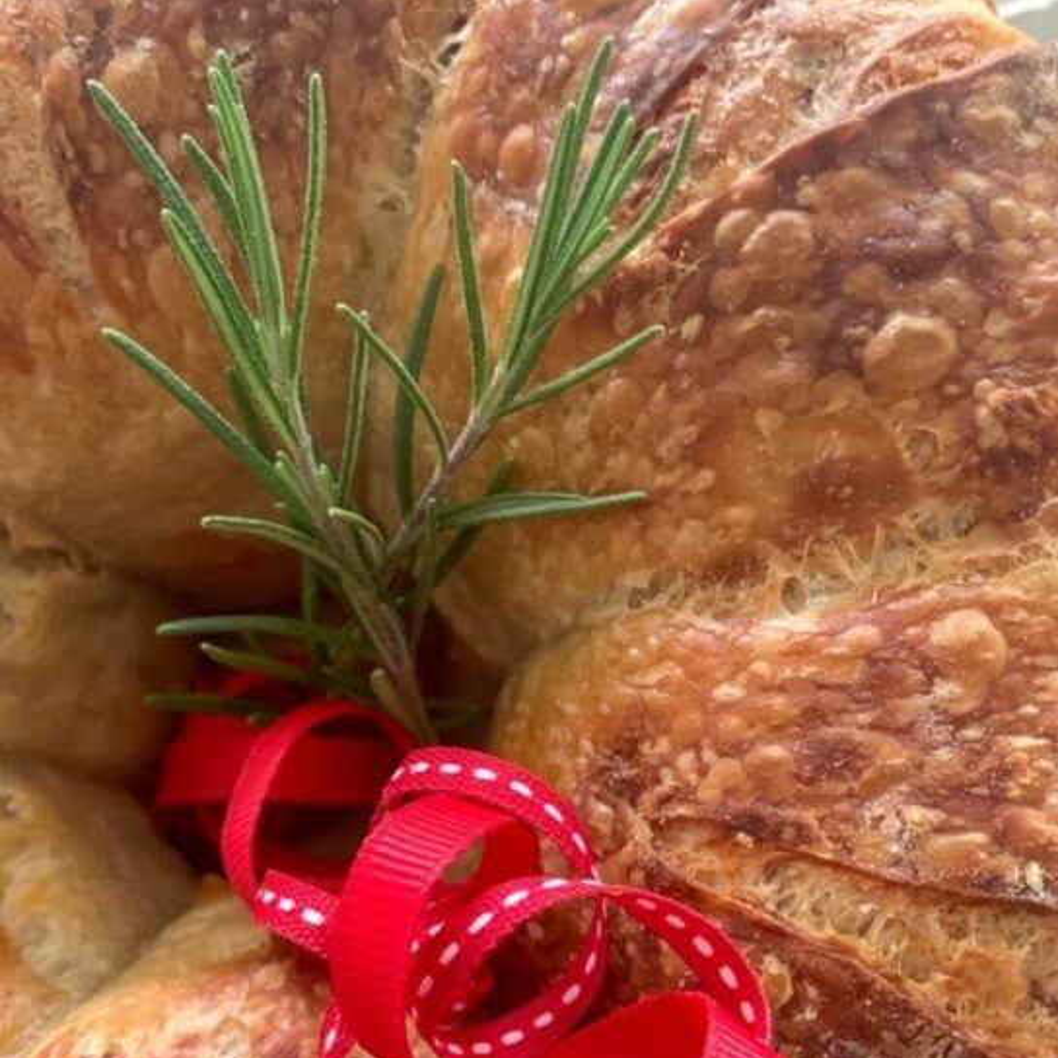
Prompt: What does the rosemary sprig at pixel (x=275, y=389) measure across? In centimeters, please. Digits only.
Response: 6.5

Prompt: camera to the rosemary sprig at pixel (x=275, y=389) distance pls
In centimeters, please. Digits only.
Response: 33.1

